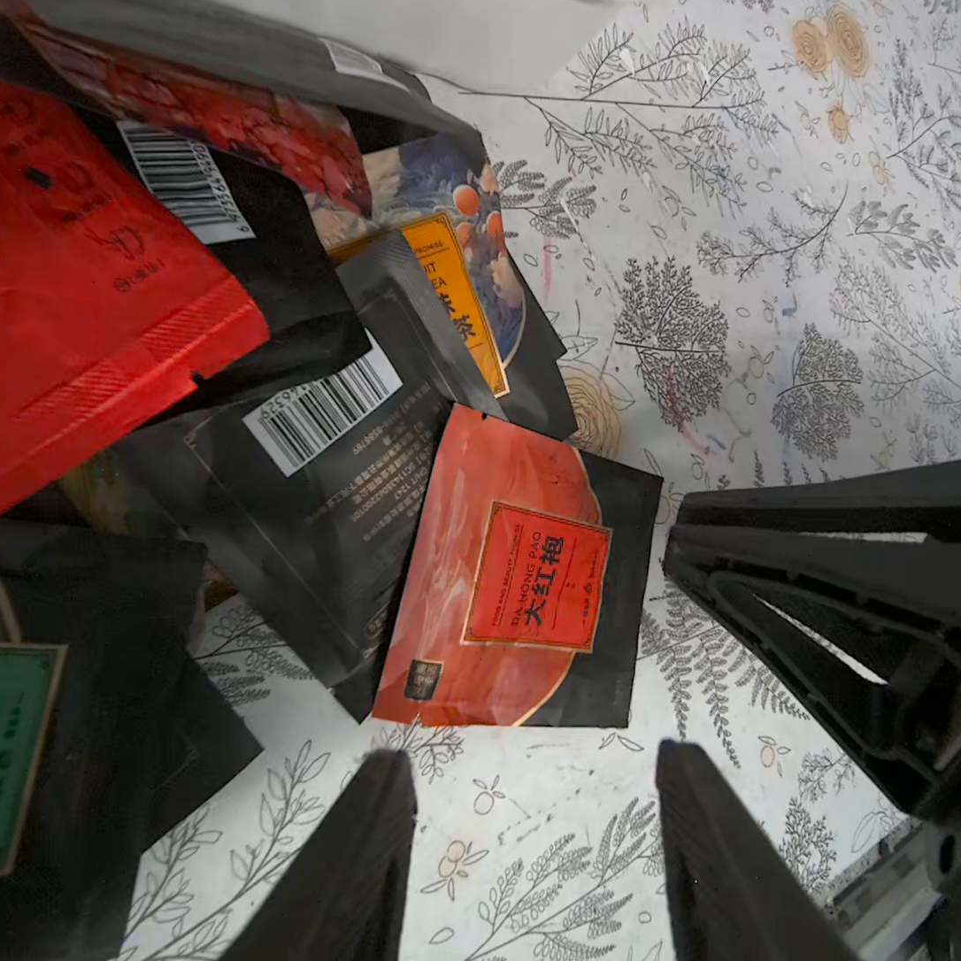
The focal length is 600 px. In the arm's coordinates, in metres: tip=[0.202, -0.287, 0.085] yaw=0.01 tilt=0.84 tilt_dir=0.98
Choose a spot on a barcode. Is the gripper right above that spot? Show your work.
Barcode: at (312, 413)
Spot straight below the gripper: (383, 692)
Error right in the image ≈ -0.024 m
Error up in the image ≈ 0.062 m
Image right, in the arm's axes = (cos(yaw), sin(yaw)) = (cos(0.01), sin(0.01)) = (1.000, 0.010)
Image up, in the arm's axes = (-sin(yaw), cos(yaw)) = (-0.010, 1.000)
Move = error right × image right + error up × image up = -0.024 × (1.000, 0.010) + 0.062 × (-0.010, 1.000) = (-0.025, 0.062) m
New position = tip + move = (0.202, -0.287) + (-0.025, 0.062) = (0.177, -0.225) m
Length of the move = √((-0.025)² + 0.062²) = 0.067 m
Lined up (within 0.02 m)? 0.067 ≥ 0.02, so no
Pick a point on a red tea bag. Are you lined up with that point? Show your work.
Red tea bag: at (29, 343)
Spot straight below the gripper: (383, 692)
Error right in the image ≈ -0.074 m
Error up in the image ≈ 0.065 m
Image right, in the arm's axes = (cos(yaw), sin(yaw)) = (cos(0.01), sin(0.01)) = (1.000, 0.010)
Image up, in the arm's axes = (-sin(yaw), cos(yaw)) = (-0.010, 1.000)
Move = error right × image right + error up × image up = -0.074 × (1.000, 0.010) + 0.065 × (-0.010, 1.000) = (-0.075, 0.064) m
New position = tip + move = (0.202, -0.287) + (-0.075, 0.064) = (0.127, -0.223) m
Length of the move = √((-0.075)² + 0.064²) = 0.099 m
Lined up (within 0.02 m)? 0.099 ≥ 0.02, so no
